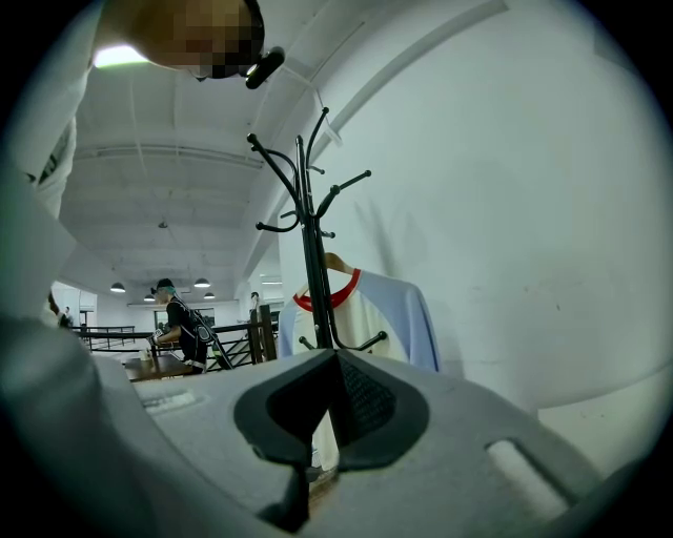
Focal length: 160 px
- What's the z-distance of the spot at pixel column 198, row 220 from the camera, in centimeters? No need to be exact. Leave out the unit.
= 316
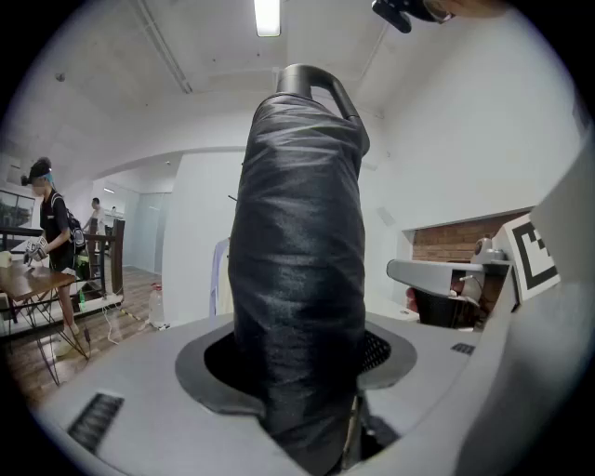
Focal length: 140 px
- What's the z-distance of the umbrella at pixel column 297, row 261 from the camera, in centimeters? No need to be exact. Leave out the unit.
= 6
